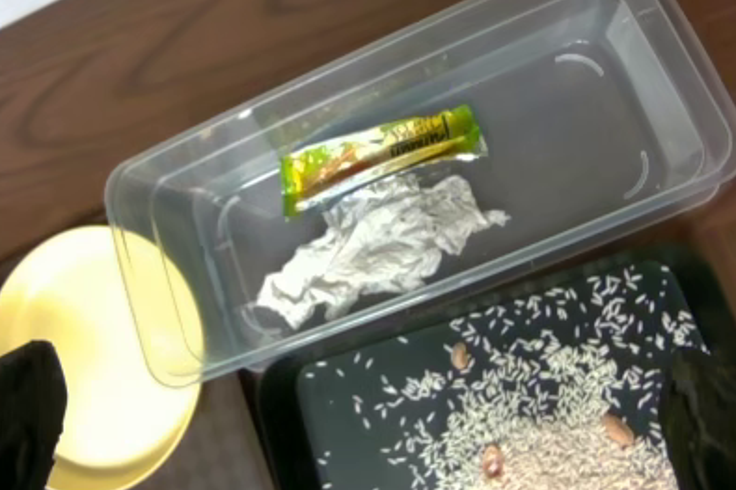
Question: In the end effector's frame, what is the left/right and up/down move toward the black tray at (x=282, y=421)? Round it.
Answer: Left 5 cm / down 24 cm.

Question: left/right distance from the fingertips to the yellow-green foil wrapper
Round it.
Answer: Left 1 cm.

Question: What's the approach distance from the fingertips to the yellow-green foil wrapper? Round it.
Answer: About 29 cm.

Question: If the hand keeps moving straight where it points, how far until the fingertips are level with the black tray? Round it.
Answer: About 22 cm.

